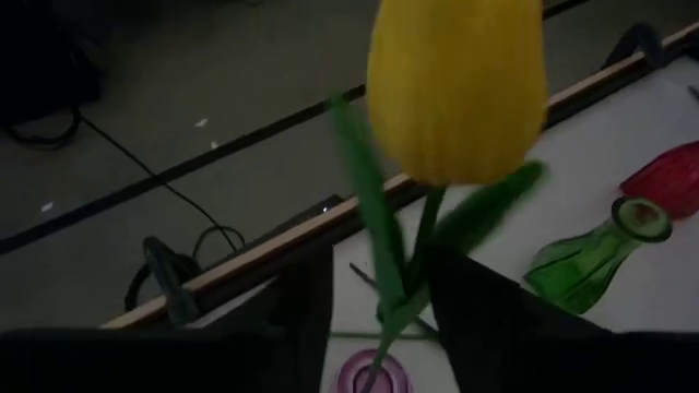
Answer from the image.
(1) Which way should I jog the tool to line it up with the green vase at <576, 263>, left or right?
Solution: right
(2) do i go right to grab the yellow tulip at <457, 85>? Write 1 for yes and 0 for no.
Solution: 1
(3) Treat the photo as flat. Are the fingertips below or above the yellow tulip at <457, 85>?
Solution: below
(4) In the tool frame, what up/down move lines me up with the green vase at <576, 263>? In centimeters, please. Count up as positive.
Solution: -10
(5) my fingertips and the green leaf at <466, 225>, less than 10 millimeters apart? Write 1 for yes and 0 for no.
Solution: 0
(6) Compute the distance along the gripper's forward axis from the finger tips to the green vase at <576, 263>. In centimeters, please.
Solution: 16
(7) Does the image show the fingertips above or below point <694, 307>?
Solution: above
